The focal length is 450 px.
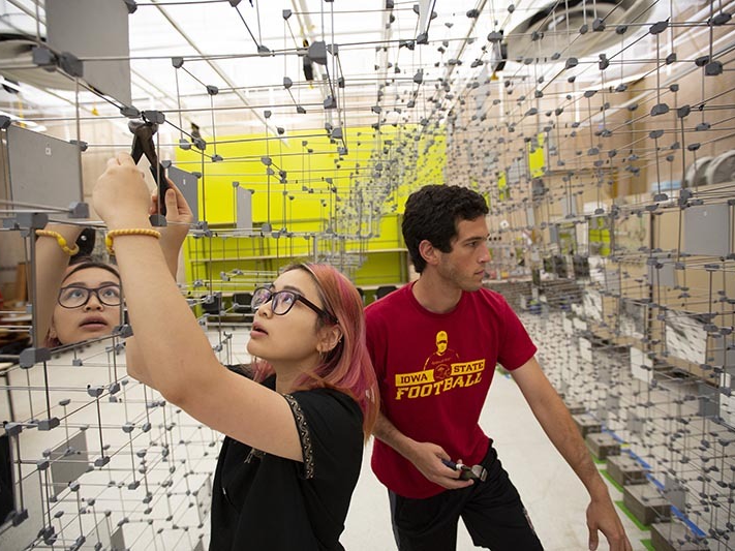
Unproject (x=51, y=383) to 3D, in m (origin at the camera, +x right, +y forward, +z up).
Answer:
(-1.42, 2.03, -0.48)

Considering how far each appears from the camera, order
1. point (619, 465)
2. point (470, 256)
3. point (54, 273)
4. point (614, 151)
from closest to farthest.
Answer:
point (54, 273) → point (470, 256) → point (614, 151) → point (619, 465)

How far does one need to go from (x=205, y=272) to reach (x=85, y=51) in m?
4.66

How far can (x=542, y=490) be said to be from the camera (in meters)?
2.24

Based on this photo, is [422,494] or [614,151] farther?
[614,151]

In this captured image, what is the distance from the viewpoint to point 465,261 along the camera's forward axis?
1.22 m

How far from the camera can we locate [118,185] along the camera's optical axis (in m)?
0.61

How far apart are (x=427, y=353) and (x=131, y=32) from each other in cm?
448

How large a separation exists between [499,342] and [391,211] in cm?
419

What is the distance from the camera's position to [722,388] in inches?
55.8

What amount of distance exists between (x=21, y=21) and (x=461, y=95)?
2.47 meters

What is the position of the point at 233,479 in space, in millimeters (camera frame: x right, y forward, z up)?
(-234, 785, -355)

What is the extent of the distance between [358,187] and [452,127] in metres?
1.14

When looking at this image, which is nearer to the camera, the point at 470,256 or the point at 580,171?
the point at 470,256

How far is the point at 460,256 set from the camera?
1224 mm

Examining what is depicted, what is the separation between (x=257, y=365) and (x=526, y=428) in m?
2.41

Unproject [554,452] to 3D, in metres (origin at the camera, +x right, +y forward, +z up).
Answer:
(1.07, 2.58, -1.01)

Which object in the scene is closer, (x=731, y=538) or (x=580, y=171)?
(x=731, y=538)

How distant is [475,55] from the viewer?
12.4 feet

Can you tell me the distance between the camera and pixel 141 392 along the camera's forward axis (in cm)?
358

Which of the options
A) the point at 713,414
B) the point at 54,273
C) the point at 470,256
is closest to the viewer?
the point at 54,273

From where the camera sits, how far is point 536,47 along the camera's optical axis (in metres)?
2.53

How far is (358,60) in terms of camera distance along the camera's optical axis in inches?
197
